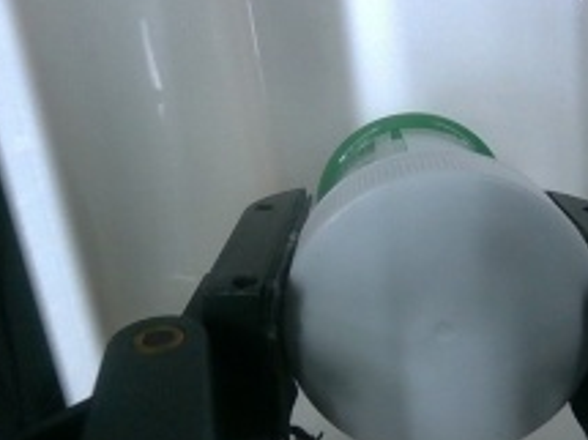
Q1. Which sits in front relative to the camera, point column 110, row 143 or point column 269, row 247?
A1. point column 269, row 247

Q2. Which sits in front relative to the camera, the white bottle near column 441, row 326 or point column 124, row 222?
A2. the white bottle near column 441, row 326

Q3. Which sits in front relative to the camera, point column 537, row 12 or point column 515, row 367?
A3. point column 515, row 367

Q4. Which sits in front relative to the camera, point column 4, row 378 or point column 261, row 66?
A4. point column 261, row 66

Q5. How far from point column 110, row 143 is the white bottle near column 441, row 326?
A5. about 16.5 centimetres

